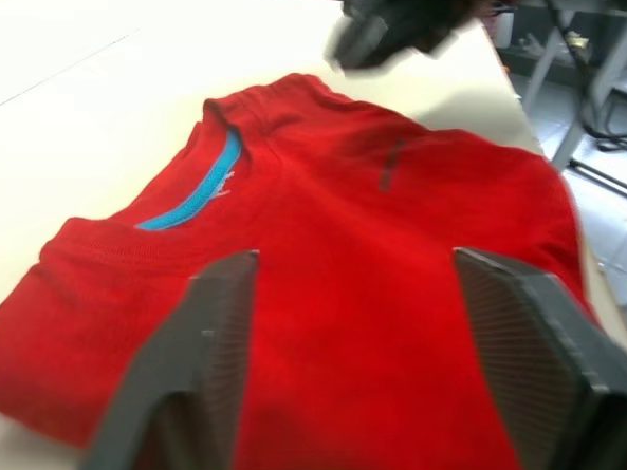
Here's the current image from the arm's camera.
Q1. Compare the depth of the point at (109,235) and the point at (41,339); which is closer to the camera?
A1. point at (41,339)

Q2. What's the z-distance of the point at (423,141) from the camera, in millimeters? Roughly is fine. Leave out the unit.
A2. 259

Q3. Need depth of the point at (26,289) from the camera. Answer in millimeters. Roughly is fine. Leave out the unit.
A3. 146

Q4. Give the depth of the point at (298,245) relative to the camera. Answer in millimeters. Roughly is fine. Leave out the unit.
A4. 189

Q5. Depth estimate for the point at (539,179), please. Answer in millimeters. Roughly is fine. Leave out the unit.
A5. 234

